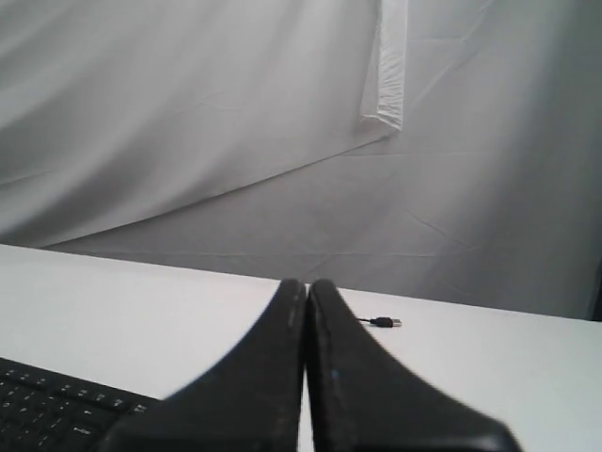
(1) lateral delta fingertips to the keyboard at <53, 411>
(in cm)
Solution: Left: 20.1cm
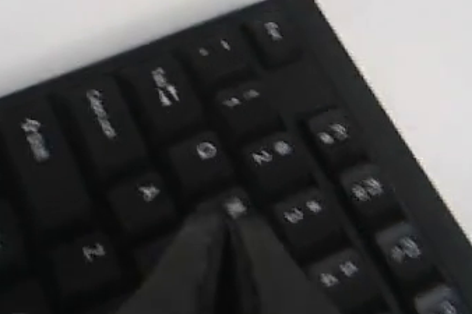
(2) lateral delta fingertips to the keyboard at <25, 210>
(in cm)
Solution: Left: 5.1cm
